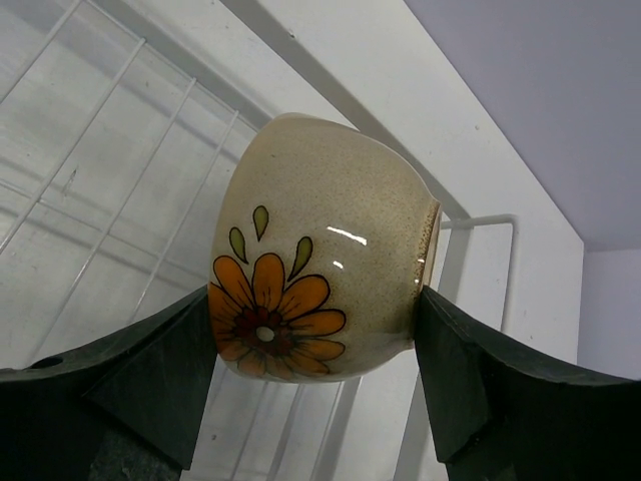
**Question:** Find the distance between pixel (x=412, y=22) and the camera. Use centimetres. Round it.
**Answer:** It's roughly 40 centimetres from the lens.

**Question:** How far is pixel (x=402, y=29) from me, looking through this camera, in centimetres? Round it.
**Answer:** It's roughly 39 centimetres from the lens.

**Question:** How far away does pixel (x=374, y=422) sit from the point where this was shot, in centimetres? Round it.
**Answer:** It's 32 centimetres away.

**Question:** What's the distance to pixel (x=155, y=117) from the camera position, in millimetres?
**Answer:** Roughly 223 millimetres.

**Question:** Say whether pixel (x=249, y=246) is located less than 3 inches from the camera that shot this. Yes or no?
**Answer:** no

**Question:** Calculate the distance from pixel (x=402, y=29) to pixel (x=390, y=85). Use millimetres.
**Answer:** Roughly 67 millimetres in a straight line.

